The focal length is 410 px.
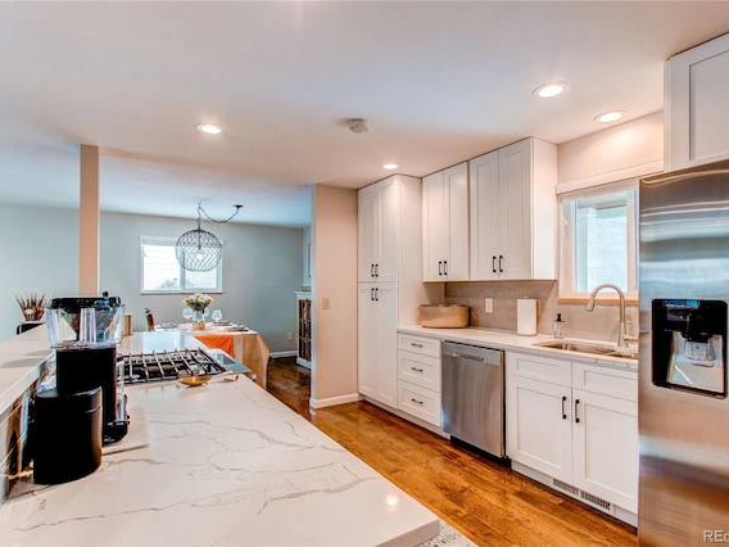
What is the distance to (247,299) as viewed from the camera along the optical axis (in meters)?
7.08

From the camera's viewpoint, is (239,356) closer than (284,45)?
No

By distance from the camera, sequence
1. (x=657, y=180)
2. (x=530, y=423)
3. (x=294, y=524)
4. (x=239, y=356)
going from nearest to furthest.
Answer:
1. (x=294, y=524)
2. (x=657, y=180)
3. (x=530, y=423)
4. (x=239, y=356)

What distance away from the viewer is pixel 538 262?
9.60 feet

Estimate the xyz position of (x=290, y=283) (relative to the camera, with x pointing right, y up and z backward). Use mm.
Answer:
(-1349, -177, -7488)

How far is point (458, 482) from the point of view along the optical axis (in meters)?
2.61

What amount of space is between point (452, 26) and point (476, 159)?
6.01 feet

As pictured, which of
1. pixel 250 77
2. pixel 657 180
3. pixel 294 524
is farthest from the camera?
pixel 250 77

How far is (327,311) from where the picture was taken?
14.2 ft

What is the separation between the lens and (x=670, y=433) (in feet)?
5.42

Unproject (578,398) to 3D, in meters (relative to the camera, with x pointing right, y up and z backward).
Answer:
(1.24, -0.72, -2.31)

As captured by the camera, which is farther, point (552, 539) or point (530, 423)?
point (530, 423)

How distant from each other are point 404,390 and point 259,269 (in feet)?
14.0

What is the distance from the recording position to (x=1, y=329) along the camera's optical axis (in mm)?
5478

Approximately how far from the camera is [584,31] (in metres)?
1.66

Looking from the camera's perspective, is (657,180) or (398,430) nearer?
(657,180)

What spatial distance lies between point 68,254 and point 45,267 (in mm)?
311

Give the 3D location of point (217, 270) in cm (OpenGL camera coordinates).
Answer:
(-246, 5, -688)

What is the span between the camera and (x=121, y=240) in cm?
617

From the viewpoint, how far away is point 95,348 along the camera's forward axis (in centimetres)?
111

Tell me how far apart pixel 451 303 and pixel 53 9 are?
3543 millimetres

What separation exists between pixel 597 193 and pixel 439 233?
1390mm

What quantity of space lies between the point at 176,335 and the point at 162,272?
141 inches
